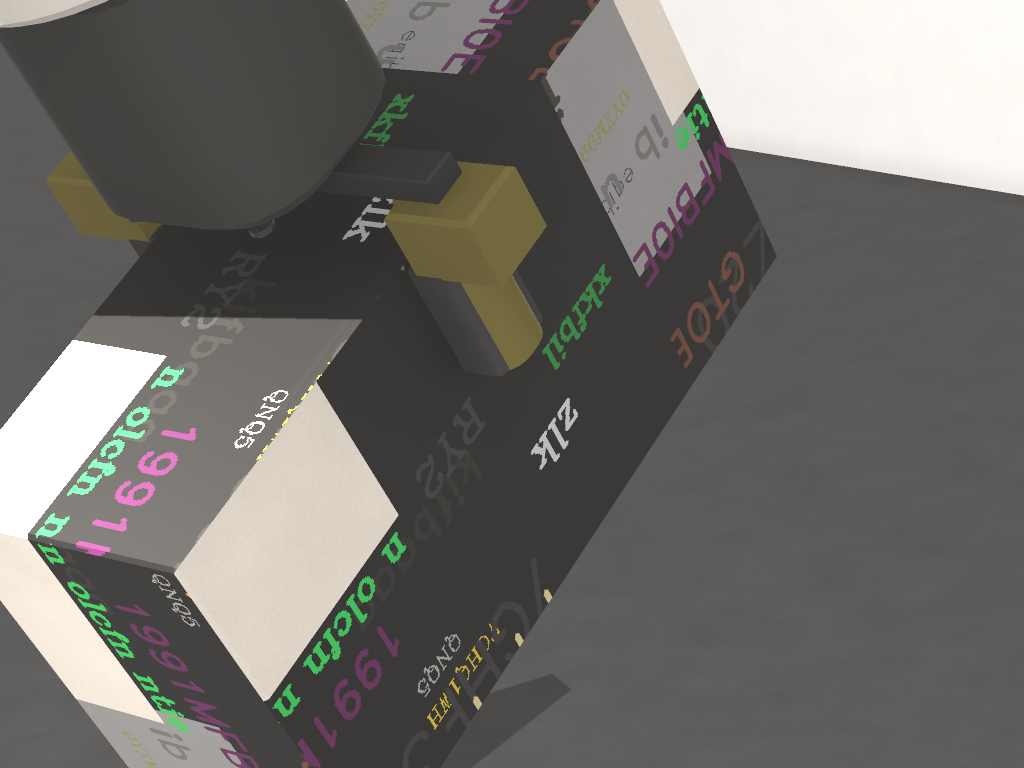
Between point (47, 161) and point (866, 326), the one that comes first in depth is point (866, 326).
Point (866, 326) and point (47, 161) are 1.6 m apart.
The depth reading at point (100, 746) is 2.5 m.
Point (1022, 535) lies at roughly 2.7 m from the camera.
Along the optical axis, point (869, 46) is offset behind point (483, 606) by 3.2 m.
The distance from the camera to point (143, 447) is 0.6 m.
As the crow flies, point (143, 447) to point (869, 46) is 3.4 m.
